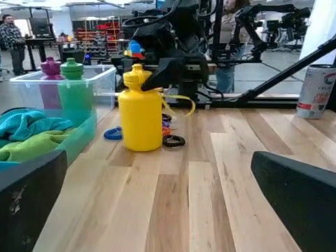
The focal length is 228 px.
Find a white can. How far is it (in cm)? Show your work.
Location: (315, 91)
Endpoints: (308, 118), (324, 64)
Size in pixels = √((324 − 308)² + (118 − 64)²) = 56 px
Physical size ≈ 15.0 cm
Distance from the camera = focal length × physical size / size in pixels = 228 × 15.0 / 56 = 61.1 cm
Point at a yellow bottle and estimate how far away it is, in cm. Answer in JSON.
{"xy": [139, 115], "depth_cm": 46.0}
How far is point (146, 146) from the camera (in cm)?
49.3
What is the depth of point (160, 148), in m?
0.508
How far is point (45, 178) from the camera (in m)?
0.077
